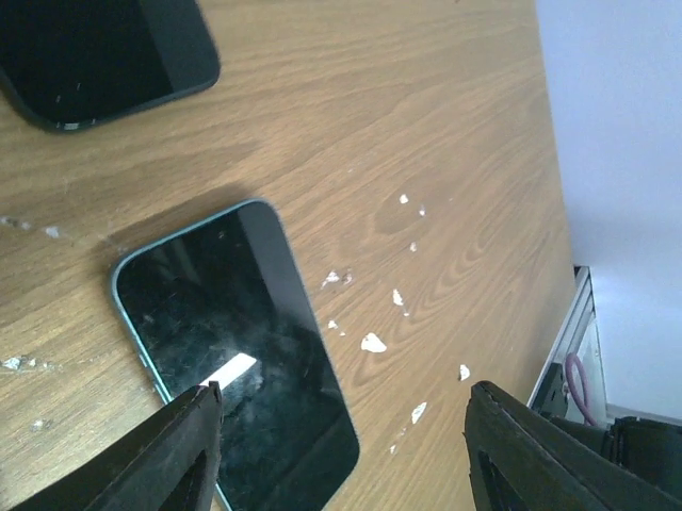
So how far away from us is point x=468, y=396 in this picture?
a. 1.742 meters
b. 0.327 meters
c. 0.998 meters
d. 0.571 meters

b

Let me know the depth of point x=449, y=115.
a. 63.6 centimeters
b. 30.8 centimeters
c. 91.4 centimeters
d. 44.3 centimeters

b

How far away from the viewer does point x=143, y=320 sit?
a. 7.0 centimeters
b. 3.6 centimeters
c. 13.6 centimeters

c

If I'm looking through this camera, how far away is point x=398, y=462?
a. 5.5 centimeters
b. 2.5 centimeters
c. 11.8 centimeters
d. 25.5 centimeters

d

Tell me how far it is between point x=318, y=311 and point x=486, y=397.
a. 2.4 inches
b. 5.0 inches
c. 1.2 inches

b

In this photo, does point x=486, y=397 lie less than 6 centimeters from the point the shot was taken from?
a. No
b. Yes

a

